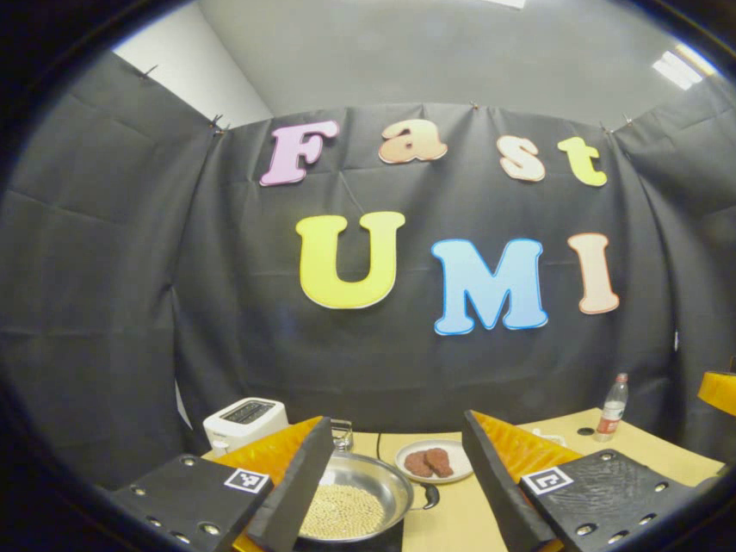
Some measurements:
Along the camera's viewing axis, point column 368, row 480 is 38 cm out.
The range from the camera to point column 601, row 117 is 138 cm.
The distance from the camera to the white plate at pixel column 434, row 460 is 51 cm.
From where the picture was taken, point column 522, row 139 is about 85 cm away.
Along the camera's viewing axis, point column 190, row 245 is 90 cm out.
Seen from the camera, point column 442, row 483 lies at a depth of 42 cm.
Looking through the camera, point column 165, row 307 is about 80 cm away.
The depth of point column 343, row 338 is 79 cm.
